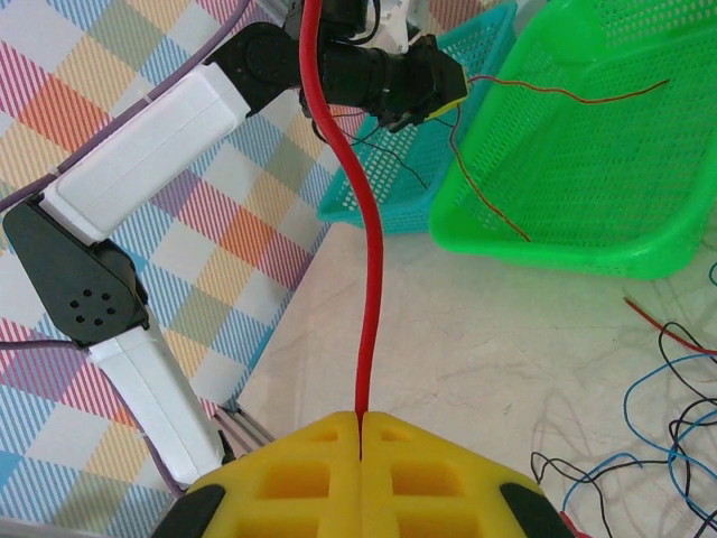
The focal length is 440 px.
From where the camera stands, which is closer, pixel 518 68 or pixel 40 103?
pixel 518 68

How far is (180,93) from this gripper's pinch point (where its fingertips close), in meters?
0.342

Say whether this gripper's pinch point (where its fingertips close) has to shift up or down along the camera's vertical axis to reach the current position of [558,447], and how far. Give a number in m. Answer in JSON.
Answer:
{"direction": "down", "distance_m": 0.113}

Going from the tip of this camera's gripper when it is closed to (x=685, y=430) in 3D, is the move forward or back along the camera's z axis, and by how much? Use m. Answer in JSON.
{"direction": "forward", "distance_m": 0.218}

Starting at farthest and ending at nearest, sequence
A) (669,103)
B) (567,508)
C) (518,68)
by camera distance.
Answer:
(518,68) > (669,103) > (567,508)

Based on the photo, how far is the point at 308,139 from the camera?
91.9cm

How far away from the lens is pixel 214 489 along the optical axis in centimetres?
6.3

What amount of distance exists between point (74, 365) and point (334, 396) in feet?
1.415

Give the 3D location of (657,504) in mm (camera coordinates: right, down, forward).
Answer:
(210, 162, 301)

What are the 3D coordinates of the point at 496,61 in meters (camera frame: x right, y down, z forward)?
(0.185, -0.269, 0.562)

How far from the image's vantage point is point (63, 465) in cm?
69.9

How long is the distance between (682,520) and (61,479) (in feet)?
2.676

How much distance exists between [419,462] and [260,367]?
2.516 feet

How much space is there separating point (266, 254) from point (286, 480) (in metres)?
0.825

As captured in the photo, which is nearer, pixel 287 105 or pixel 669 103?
pixel 669 103

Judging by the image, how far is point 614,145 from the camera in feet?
1.563

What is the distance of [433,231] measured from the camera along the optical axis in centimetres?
47.7

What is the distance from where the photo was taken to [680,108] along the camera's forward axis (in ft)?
1.447

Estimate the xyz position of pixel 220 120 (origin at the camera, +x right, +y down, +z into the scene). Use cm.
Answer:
(-11.1, -12.5, 36.6)

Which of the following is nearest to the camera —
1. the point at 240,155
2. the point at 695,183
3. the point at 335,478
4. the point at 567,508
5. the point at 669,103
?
the point at 335,478

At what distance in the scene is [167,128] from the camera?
0.356 metres

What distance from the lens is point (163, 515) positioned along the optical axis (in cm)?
79.3

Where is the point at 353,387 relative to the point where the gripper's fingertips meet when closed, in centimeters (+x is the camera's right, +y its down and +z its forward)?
(-0.1, 12.1, 49.8)

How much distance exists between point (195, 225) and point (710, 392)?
2.448 ft

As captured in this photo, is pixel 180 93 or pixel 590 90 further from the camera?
pixel 590 90

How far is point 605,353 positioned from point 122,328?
41.6 cm

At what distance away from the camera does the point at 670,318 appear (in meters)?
0.354
